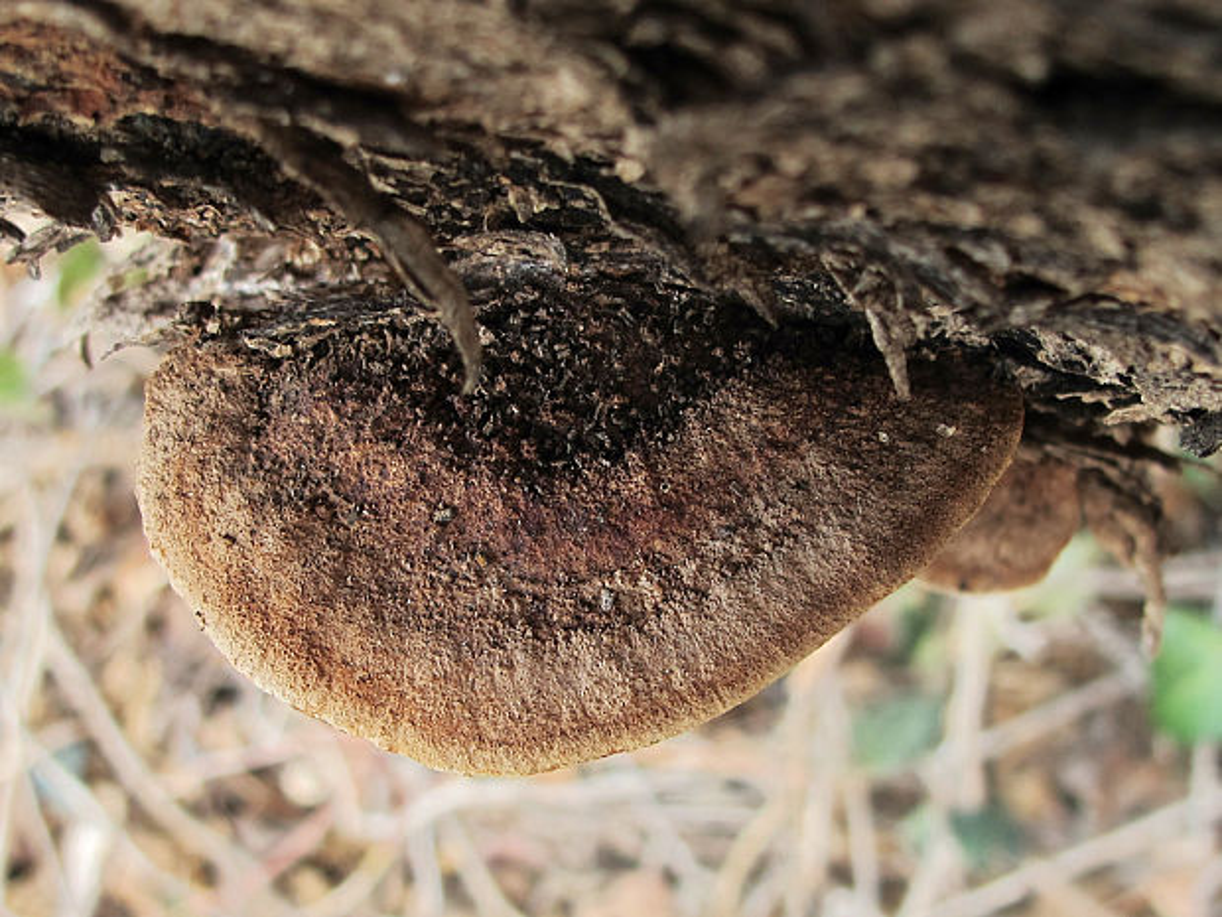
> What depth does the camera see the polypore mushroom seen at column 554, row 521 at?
About 6.5 inches.
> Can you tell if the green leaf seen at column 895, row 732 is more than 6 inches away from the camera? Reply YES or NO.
YES
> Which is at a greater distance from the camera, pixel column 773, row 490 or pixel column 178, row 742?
Pixel column 178, row 742 is the farther one.
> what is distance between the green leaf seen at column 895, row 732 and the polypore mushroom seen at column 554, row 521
About 5.6 inches, straight-line.
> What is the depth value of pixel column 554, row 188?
About 6.1 inches from the camera.
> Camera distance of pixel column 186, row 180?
Looks like 6.2 inches.
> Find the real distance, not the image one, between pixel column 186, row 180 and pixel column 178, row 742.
I get 7.0 inches.
